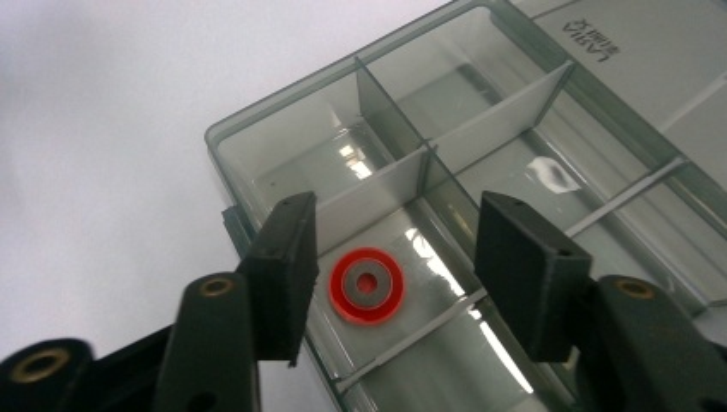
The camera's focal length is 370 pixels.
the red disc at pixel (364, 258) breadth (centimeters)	2.8
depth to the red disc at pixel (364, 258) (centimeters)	14.3
